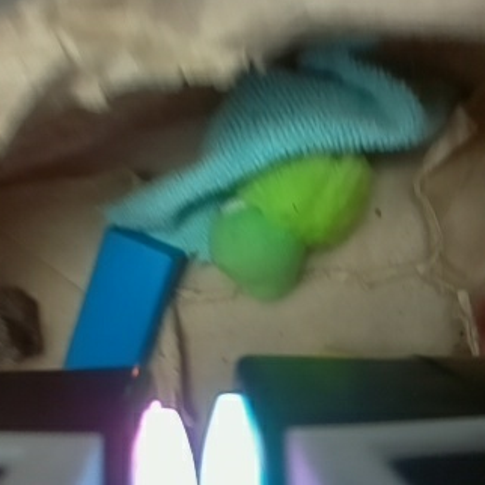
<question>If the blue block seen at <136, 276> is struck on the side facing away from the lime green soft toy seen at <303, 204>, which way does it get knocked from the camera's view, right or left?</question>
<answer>Right</answer>
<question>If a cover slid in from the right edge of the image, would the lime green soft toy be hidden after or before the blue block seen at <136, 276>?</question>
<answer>Before</answer>
